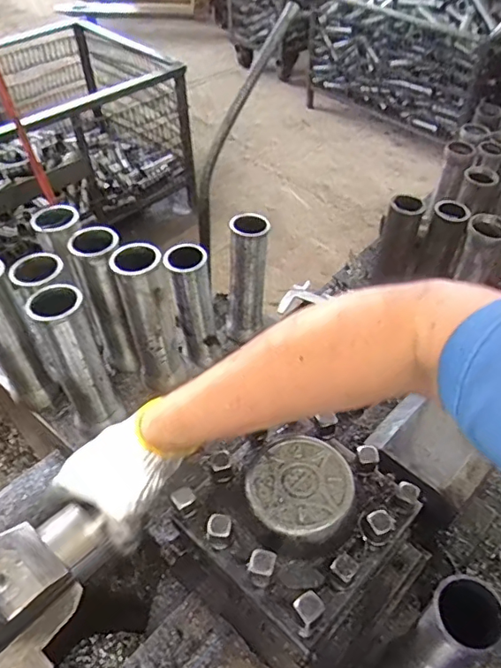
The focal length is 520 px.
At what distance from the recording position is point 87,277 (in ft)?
1.907

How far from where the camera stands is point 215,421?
384 millimetres

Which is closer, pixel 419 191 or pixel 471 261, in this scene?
pixel 471 261

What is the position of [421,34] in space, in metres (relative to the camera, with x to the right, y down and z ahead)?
(0.752, -1.313, 2.325)

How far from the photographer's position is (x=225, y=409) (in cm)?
38.0

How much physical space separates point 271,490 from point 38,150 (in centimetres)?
206.5

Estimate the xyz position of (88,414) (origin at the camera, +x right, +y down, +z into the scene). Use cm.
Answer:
(-17.9, 9.0, 58.6)

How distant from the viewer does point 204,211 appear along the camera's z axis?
659 millimetres

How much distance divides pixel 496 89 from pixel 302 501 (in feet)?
7.043

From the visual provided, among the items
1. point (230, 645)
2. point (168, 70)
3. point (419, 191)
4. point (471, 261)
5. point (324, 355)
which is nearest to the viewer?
point (324, 355)

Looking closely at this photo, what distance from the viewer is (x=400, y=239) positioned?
84.3cm

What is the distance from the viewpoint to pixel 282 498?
38.5cm

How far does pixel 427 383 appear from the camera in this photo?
12.89 inches

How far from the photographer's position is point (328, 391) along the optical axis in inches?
13.80

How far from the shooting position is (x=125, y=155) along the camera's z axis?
7.779 feet

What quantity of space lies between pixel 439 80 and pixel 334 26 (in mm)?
593

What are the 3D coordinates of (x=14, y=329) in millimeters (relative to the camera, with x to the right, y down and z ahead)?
(-252, -5, 571)

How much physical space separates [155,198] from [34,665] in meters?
2.104

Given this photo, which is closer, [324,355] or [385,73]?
[324,355]

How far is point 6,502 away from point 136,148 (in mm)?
2039

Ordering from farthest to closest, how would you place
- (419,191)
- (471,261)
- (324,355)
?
1. (419,191)
2. (471,261)
3. (324,355)

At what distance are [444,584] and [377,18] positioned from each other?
2601mm

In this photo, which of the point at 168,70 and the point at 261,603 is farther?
the point at 168,70
